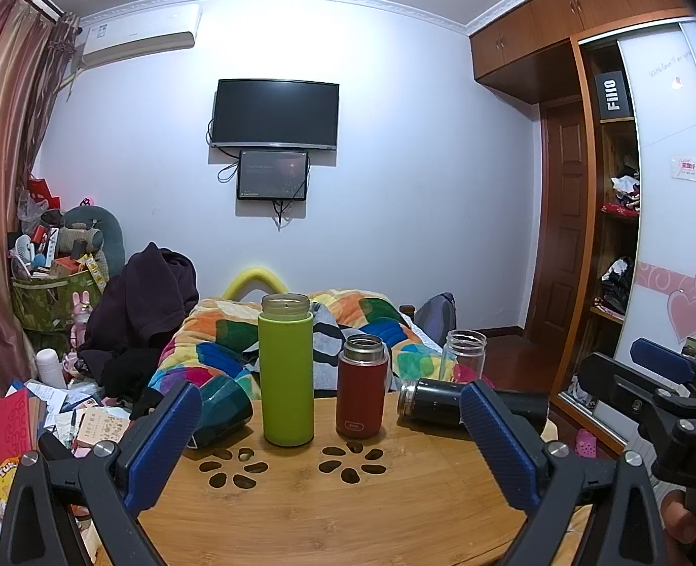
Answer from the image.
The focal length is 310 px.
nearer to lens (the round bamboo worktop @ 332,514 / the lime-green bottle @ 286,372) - The round bamboo worktop.
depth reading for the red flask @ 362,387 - 35.1 cm.
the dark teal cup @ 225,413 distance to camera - 32.3 cm.
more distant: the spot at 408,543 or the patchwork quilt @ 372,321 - The patchwork quilt @ 372,321.
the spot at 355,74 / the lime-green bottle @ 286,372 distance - 201.3 cm.
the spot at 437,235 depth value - 208.4 cm.
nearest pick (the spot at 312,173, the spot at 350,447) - The spot at 350,447.
